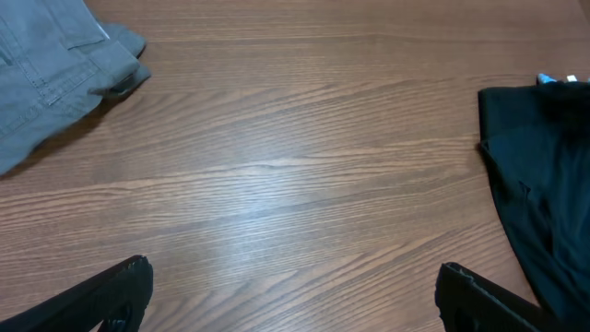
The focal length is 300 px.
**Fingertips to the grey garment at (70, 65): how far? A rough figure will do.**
approx. 38 centimetres

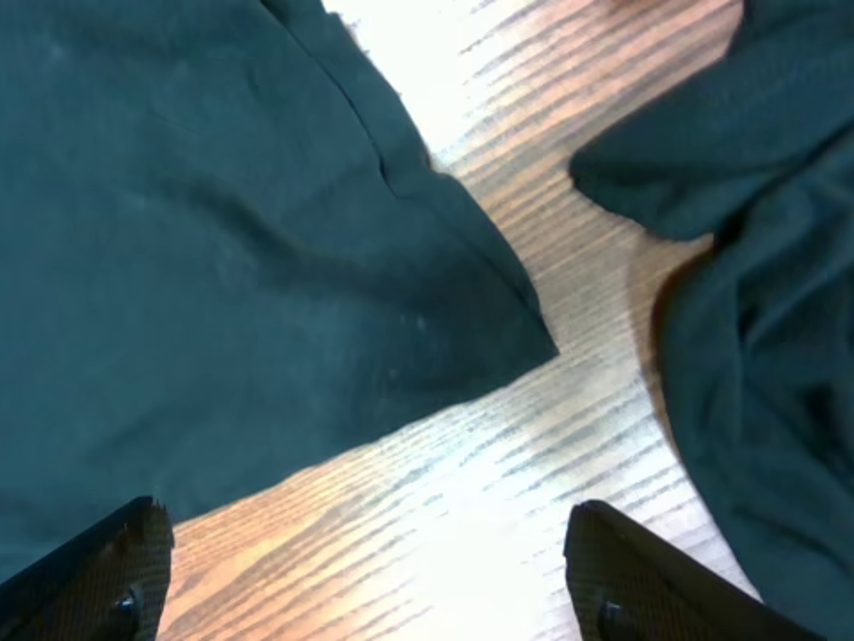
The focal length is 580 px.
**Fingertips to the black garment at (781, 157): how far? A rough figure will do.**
approx. 17 centimetres

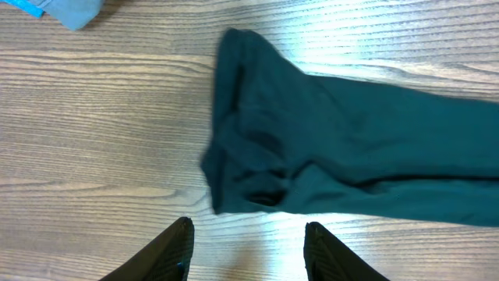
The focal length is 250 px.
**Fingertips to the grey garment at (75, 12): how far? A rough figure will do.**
approx. 25 centimetres

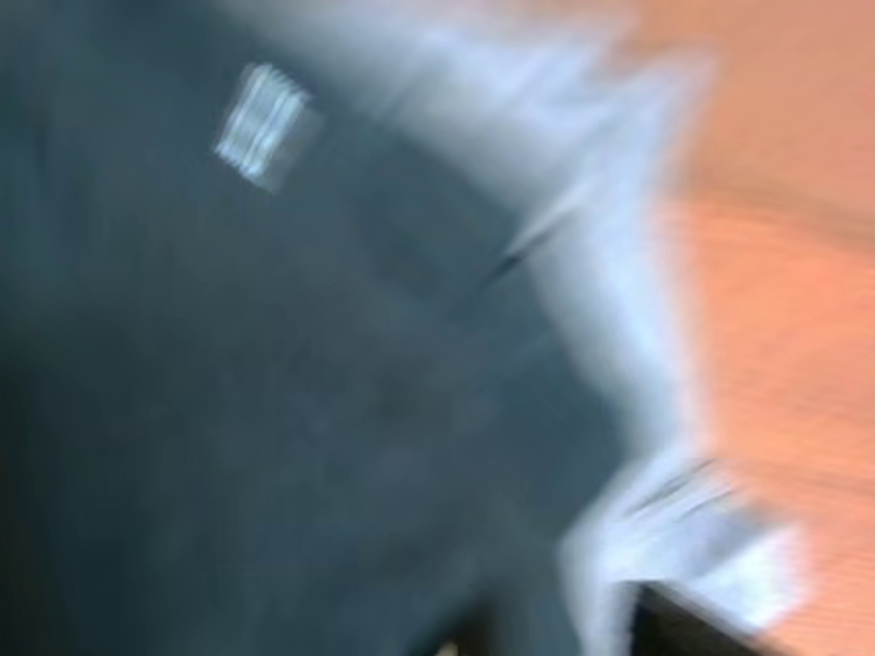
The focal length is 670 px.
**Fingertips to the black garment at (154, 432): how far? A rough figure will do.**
approx. 19 centimetres

